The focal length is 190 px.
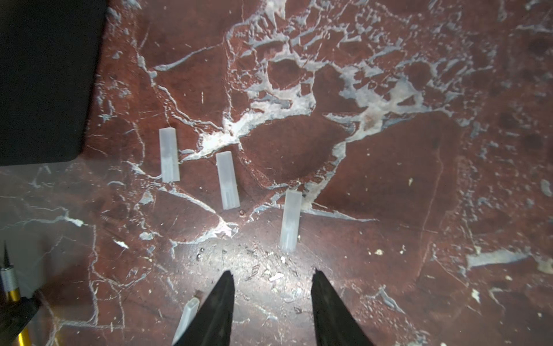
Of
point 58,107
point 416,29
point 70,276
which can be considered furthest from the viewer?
point 70,276

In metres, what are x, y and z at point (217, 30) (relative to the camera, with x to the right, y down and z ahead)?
(-0.041, -0.099, 0.148)

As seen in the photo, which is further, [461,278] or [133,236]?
[133,236]

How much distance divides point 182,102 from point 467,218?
0.219 metres

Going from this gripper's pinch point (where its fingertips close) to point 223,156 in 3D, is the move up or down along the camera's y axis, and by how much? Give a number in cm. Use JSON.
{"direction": "up", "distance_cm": 6.1}

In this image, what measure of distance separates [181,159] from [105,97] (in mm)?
86

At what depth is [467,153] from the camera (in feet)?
0.412

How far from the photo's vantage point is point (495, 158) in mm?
123

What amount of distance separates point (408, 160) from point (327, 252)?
0.273 ft

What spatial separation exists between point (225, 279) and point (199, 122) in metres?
0.112

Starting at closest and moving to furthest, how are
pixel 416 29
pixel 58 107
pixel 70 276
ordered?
pixel 416 29
pixel 58 107
pixel 70 276

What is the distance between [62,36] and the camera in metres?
0.137

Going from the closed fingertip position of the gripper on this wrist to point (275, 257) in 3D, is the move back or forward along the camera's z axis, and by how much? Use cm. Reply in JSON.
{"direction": "forward", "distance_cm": 5.8}

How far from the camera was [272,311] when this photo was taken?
0.156m

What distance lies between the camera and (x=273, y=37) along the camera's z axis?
14.1 centimetres

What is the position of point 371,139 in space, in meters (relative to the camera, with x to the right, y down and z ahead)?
(0.070, -0.020, 0.135)

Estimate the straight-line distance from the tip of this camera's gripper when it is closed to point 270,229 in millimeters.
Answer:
57

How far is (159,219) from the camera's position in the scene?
16.8cm

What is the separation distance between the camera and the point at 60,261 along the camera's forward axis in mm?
191

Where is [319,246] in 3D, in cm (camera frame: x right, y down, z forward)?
(3.7, 5.3, 14.6)

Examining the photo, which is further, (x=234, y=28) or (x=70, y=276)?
(x=70, y=276)

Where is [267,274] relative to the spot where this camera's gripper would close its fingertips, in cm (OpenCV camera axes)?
(-0.3, 2.7, 6.0)

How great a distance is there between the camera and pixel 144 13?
0.514 feet

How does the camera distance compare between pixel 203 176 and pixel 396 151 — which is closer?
pixel 396 151

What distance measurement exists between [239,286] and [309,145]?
121mm

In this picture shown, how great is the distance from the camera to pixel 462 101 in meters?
0.124

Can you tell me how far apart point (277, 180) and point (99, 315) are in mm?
214
